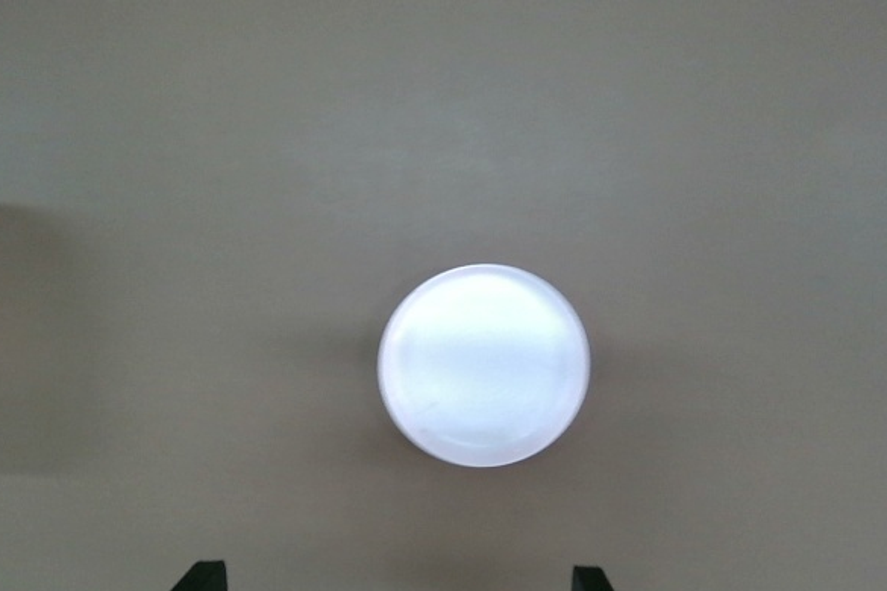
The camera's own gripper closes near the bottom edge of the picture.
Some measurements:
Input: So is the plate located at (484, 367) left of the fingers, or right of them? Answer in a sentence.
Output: Horizontally, the plate located at (484, 367) is offset from the gripper to the right.
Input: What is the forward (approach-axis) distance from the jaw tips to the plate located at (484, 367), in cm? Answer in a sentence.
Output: The forward offset of the plate located at (484, 367) from the gripper's fingertips along the approach axis is 37.3 cm.
